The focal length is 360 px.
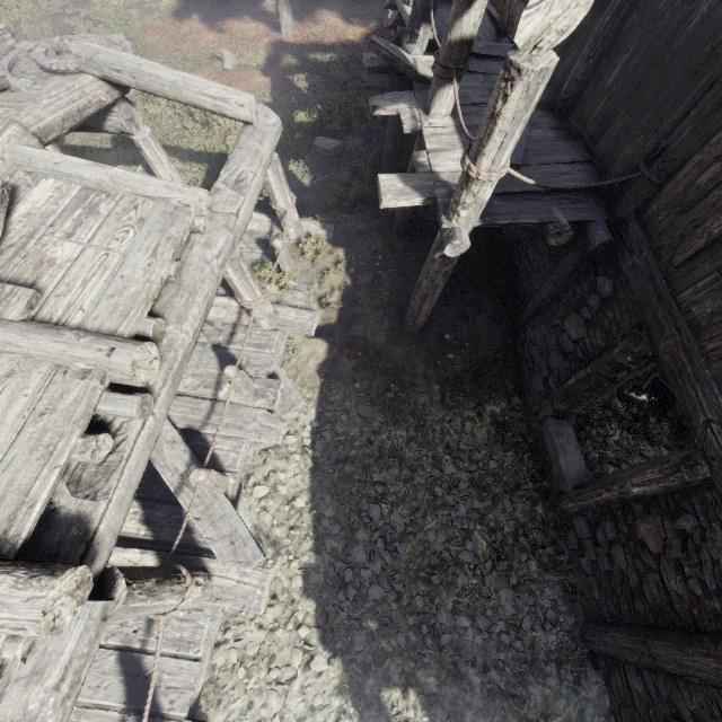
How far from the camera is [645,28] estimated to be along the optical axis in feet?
14.2

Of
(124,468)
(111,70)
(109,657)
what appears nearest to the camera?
(124,468)

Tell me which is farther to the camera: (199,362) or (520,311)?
(520,311)

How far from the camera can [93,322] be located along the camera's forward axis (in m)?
3.39

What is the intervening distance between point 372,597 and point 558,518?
332 cm

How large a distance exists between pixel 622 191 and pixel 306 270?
17.5 feet

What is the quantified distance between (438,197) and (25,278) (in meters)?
4.71

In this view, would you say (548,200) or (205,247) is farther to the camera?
(548,200)

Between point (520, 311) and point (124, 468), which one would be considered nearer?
point (124, 468)

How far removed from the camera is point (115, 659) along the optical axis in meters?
4.21

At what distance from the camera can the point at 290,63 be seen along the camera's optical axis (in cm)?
1212

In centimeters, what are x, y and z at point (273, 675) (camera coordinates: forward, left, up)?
(552, 134, -481)

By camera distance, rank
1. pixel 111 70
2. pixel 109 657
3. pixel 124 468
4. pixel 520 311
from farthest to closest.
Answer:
pixel 520 311
pixel 111 70
pixel 109 657
pixel 124 468

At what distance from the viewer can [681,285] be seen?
391 centimetres

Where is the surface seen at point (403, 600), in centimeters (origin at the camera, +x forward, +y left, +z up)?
(596, -70, -396)

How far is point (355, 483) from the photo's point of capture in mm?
6578

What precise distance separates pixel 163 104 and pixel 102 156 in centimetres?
271

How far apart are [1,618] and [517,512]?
6738mm

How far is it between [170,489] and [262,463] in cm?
177

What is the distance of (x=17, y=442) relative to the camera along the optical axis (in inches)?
111

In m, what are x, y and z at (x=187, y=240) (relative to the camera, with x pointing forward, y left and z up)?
(4.45, 2.13, 1.48)

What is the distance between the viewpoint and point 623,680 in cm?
463

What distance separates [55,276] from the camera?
3.56 m
